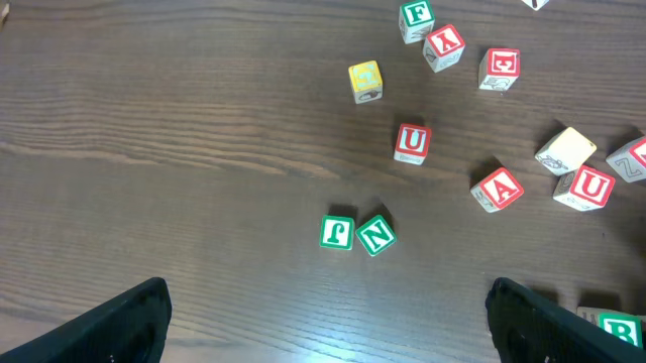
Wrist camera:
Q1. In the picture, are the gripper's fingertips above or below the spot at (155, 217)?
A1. below

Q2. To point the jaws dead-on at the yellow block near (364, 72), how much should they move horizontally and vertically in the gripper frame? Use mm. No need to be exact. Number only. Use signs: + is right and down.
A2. 42, -25

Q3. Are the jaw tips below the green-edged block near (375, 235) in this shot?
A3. yes

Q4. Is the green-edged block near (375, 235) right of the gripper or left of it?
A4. right

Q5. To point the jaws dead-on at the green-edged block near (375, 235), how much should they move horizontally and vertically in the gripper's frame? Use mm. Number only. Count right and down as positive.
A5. 48, 109

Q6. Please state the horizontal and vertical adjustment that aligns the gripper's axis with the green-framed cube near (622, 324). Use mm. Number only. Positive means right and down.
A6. 243, 149

